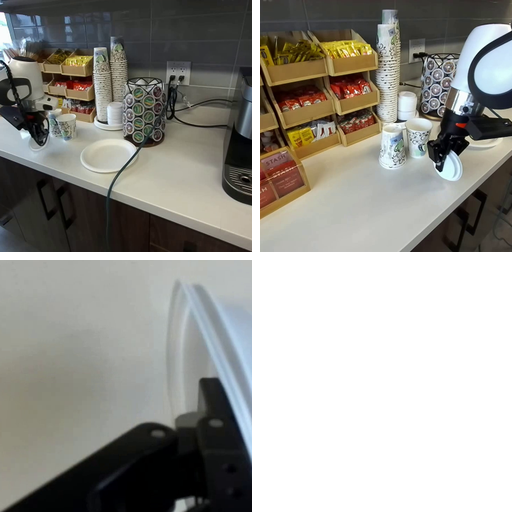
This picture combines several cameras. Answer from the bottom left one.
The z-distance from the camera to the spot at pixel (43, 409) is 19.6 centimeters.
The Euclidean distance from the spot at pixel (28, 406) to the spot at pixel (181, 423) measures 8.1 centimeters.
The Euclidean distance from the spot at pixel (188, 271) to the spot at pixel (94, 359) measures 5.8 centimeters.
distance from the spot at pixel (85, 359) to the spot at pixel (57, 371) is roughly 1.4 centimeters
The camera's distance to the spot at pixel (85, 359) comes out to 18.9 centimeters.
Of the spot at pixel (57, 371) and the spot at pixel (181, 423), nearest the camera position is the spot at pixel (181, 423).
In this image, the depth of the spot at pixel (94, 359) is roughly 19.0 centimeters.
